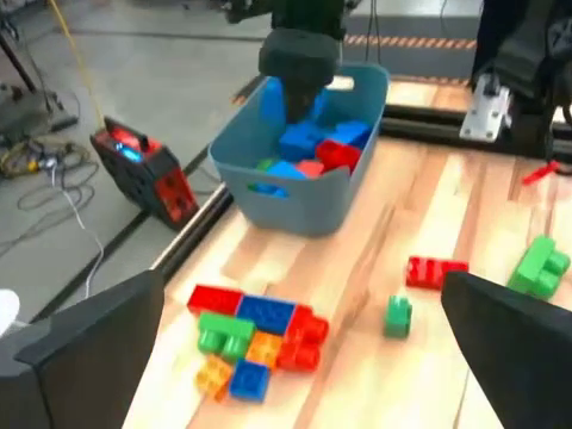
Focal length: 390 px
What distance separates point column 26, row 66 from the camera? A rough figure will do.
Around 2.9 m.
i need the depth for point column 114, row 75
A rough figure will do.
I'd estimate 3.3 m.
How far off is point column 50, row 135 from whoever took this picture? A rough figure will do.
2.7 m, roughly.
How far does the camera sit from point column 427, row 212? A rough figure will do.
Close to 0.5 m.
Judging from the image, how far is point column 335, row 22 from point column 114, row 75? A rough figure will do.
It comes to 3.5 m.
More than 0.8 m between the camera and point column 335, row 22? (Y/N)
N
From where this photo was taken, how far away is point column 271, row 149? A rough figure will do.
Close to 0.6 m.
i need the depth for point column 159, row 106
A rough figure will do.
Close to 2.7 m.
